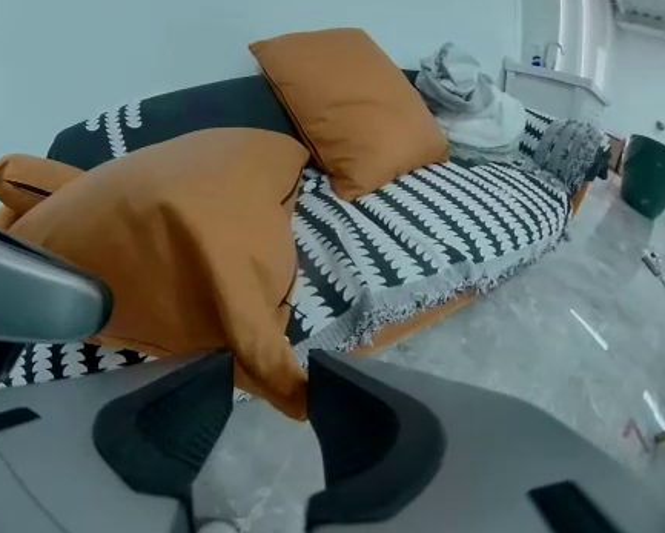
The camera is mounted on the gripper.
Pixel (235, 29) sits 17 in from the camera.
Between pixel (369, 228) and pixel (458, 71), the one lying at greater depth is pixel (458, 71).
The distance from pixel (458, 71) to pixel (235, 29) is 27 in.
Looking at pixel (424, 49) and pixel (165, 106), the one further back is pixel (424, 49).
